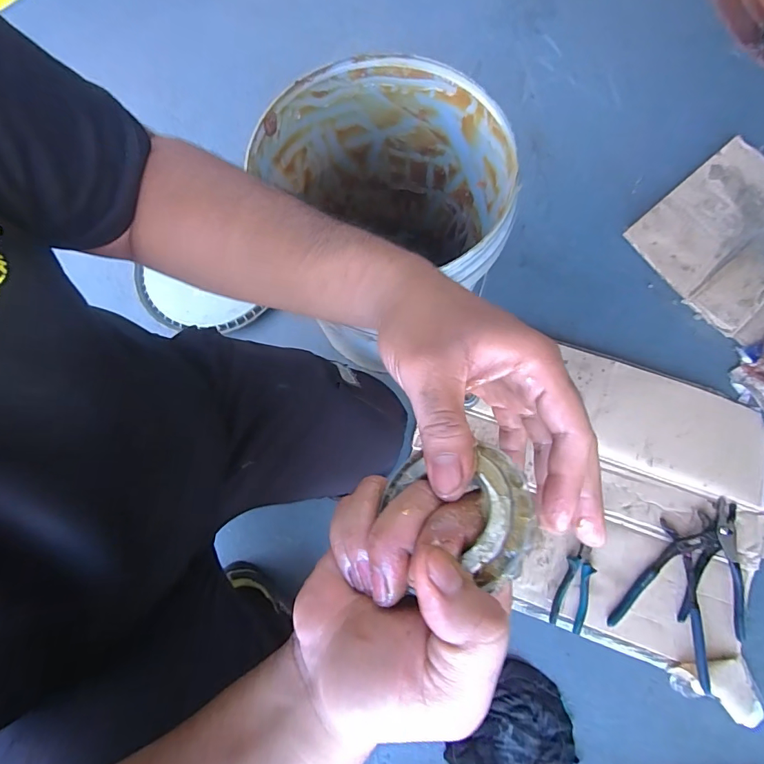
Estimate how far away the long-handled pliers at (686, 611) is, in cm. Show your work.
Opposite edges: (717, 521), (704, 693)
True span across the line of sight ~ 28.2 cm
Span in pixels = sqrt((717 - 704)**2 + (693 - 521)**2) = 172 px
Focal length ~ 430 px
Distance from the camera = focal length * true span / span in pixels = 430 * 28.2 / 172 = 70.5 cm
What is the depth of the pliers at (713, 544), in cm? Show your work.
Opposite edges: (723, 498), (691, 619)
True span across the line of sight ~ 20.4 cm
Span in pixels = sqrt((723 - 691)**2 + (619 - 498)**2) = 125 px
Distance from the camera = focal length * true span / span in pixels = 430 * 20.4 / 125 = 70.2 cm
